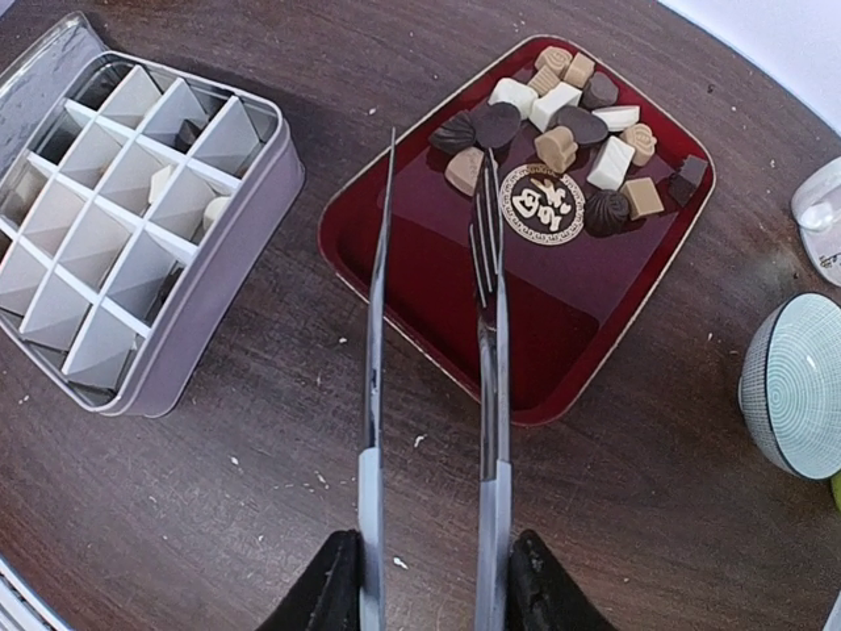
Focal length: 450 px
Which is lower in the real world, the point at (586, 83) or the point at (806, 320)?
the point at (586, 83)

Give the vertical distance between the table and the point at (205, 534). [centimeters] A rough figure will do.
0 cm

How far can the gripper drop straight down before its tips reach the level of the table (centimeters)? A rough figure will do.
14 cm

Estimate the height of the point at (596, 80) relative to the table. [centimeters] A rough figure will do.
2 cm

